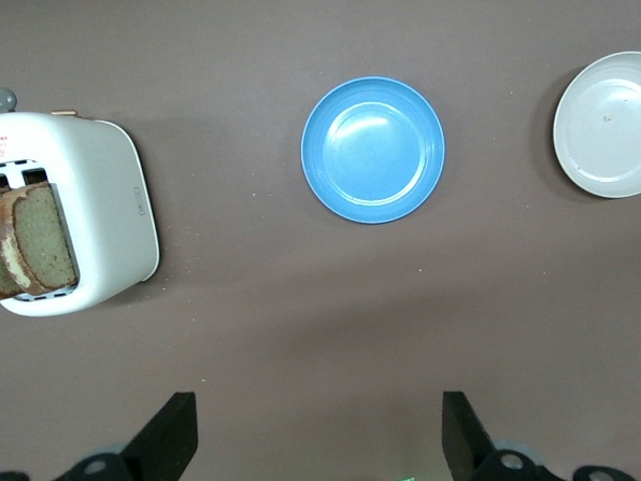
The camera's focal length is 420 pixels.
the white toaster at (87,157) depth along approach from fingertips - 312 mm
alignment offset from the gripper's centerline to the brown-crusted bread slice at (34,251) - left 295 mm, up 32 mm
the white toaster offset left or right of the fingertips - left 282 mm
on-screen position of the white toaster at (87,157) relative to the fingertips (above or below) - above
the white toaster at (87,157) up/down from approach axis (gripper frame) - up 130 mm
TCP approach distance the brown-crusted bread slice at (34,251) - 241 mm
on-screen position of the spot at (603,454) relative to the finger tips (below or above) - below
